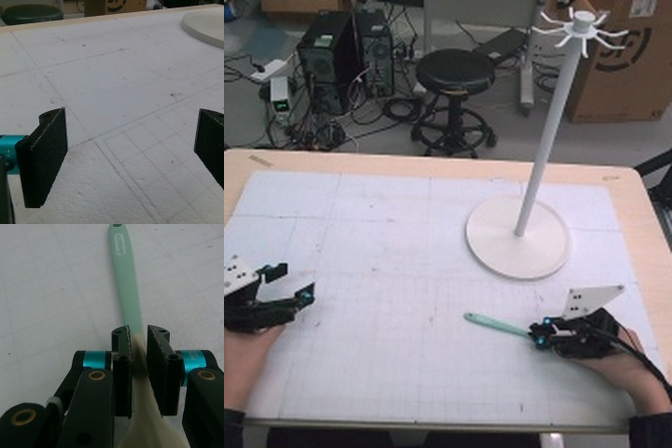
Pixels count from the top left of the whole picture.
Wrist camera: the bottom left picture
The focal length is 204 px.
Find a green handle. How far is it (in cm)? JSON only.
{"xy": [128, 284], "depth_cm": 13.4}
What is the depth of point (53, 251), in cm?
15.7
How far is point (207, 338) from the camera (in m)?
0.12
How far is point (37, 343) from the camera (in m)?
0.12
